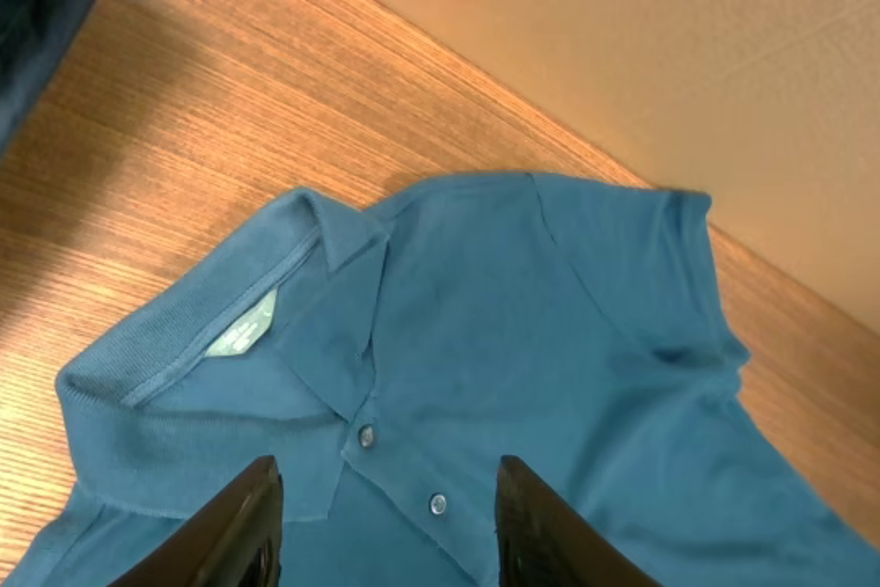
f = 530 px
The left/right displacement of the pale tag at (250,326) relative to the tool tip is 7.5 cm to the left.
The jaws are nearer to one of the collar at (155,459) and the sleeve at (629,230), namely the collar.
Laterally, the shirt at (499,326) lies away from the gripper tips by 7.1 cm to the right.
The along-axis distance from the fingertips to the pale tag at (250,326) works out to 17.3 cm.
